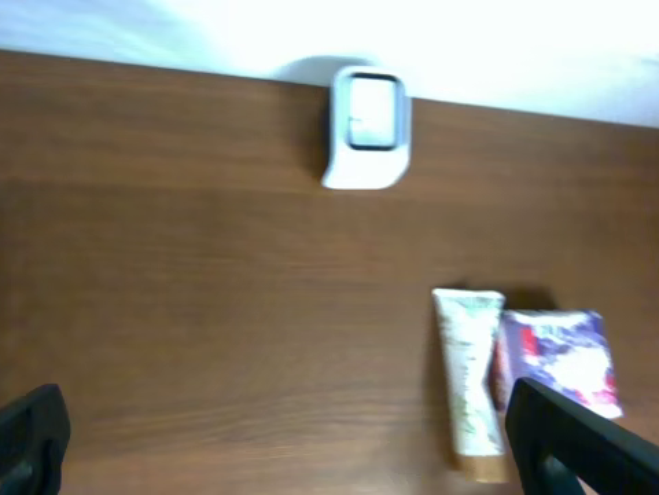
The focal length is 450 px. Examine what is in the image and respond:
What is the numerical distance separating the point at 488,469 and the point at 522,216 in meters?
0.335

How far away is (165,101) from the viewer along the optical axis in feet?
1.675

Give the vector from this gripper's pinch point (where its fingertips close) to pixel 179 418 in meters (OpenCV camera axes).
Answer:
(-0.143, 0.139, 0.344)

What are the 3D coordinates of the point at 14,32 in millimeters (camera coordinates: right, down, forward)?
(-334, -229, 442)

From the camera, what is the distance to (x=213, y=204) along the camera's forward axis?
1.644ft

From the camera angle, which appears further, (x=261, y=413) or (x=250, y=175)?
(x=250, y=175)

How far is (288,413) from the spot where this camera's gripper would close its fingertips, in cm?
41.0

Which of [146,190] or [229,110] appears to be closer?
[146,190]

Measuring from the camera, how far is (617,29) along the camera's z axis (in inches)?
20.51

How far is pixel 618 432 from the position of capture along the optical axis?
0.243ft

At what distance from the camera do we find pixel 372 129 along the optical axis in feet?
1.661

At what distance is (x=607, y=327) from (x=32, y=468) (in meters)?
0.722

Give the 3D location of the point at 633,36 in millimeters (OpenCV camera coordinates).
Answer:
(347, -241, 537)

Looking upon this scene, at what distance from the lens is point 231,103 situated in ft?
1.763

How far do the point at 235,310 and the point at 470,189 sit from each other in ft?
1.176

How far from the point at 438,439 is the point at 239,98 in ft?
1.545

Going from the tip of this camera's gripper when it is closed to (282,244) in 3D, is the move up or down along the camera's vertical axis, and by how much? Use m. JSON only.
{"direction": "up", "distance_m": 0.038}

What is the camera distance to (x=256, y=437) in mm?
460

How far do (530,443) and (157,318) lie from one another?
0.427 meters

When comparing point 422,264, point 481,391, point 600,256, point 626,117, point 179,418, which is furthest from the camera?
point 626,117

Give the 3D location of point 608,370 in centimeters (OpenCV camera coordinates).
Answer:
(33.1, 14.6, 55.5)

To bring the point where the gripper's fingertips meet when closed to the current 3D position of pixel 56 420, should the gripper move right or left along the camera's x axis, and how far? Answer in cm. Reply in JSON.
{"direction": "left", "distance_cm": 4.8}

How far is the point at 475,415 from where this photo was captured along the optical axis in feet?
1.654

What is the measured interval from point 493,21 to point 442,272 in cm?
29.0

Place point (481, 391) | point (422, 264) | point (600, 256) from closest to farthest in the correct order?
point (481, 391)
point (422, 264)
point (600, 256)

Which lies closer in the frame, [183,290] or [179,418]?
[179,418]

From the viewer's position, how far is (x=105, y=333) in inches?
17.04
